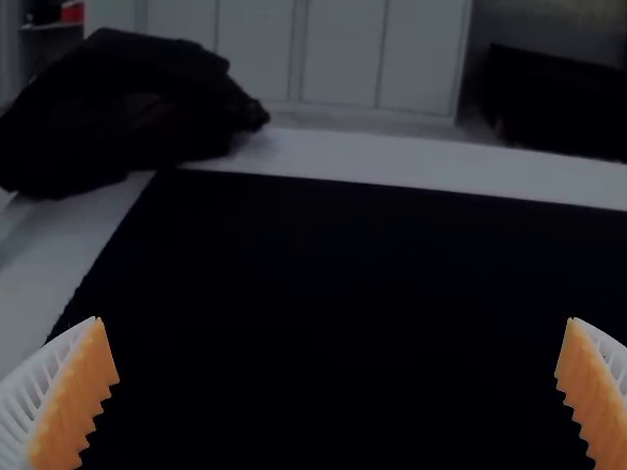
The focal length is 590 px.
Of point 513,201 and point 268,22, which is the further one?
point 268,22

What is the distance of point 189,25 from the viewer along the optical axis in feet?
10.82

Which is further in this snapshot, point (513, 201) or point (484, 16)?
point (484, 16)

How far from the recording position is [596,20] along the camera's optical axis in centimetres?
356.2

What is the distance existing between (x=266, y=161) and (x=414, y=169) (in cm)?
23.4

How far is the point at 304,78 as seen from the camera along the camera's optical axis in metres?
3.44

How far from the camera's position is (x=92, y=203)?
29.92 inches

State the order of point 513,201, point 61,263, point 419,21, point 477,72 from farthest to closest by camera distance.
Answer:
point 477,72
point 419,21
point 513,201
point 61,263

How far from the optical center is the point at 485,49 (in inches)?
148.27

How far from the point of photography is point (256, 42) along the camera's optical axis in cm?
334.2

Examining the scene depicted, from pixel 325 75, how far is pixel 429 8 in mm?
758

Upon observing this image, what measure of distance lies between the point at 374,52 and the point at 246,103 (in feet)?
8.65

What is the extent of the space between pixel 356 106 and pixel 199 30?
108.0cm

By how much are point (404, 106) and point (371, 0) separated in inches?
27.48

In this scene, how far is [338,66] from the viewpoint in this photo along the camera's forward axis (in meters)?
3.40

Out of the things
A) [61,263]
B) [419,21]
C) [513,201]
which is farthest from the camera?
[419,21]

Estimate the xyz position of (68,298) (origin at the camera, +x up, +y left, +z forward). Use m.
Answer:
(-0.065, 0.256, 0.560)

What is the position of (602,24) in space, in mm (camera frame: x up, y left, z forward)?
(1556, -2092, 3569)

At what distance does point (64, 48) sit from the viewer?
3.76 meters

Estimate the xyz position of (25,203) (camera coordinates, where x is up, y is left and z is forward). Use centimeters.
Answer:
(4.6, 42.0, 75.2)

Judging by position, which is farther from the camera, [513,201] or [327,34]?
[327,34]

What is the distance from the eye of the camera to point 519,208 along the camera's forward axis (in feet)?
2.59

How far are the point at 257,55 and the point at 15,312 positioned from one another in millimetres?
3079
